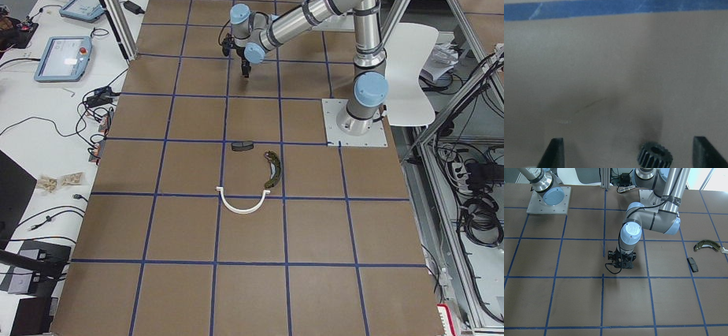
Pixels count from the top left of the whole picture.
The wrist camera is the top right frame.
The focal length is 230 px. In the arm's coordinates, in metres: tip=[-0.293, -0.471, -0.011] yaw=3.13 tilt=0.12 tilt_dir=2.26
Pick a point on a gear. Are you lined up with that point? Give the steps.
Gear: at (654, 158)
Going straight down, the gripper lands at: (626, 143)
Error right in the picture ≈ 0.016 m
Error up in the picture ≈ -0.004 m
Picture right, in the arm's axes = (cos(yaw), sin(yaw)) = (cos(3.13), sin(3.13)) = (-1.000, 0.012)
Picture up, in the arm's axes = (-sin(yaw), cos(yaw)) = (-0.012, -1.000)
Move = error right · picture right + error up · picture up = 0.016 · (-1.000, 0.012) + (-0.004) · (-0.012, -1.000) = (-0.016, 0.004) m
Target = tip + move = (-0.293, -0.471) + (-0.016, 0.004) = (-0.309, -0.467) m
Length of the move = √((-0.016)² + 0.004²) = 0.016 m
Lined up (within 0.02 m)? 0.016 < 0.02, so yes
